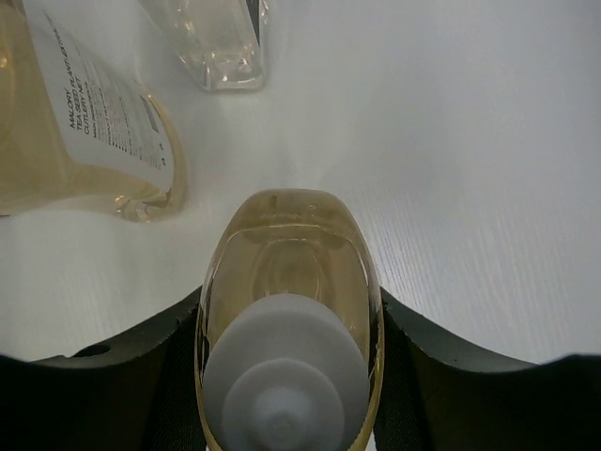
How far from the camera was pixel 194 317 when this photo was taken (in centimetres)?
9.9

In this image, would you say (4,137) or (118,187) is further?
(118,187)

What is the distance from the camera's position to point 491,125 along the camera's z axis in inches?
9.65

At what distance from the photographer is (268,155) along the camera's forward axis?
25.0 centimetres

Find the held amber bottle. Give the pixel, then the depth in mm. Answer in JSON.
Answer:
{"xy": [286, 244], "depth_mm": 107}

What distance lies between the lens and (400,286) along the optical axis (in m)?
0.245

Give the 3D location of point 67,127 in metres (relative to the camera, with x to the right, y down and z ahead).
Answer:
(-0.078, -0.034, 0.122)

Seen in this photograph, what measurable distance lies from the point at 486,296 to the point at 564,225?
0.230ft

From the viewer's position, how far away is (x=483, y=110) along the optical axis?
0.806 feet

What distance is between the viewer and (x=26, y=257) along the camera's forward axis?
25.3cm

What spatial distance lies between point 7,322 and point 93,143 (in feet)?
0.646

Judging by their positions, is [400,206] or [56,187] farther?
[400,206]

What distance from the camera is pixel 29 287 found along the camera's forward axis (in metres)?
0.252

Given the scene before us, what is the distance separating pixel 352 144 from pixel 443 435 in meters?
0.207

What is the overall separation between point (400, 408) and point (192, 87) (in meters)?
0.239

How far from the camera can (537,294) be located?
241 millimetres

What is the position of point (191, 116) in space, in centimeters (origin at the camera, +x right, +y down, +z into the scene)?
(-7.5, -7.7, 25.3)

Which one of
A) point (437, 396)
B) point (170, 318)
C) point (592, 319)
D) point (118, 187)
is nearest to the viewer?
point (437, 396)
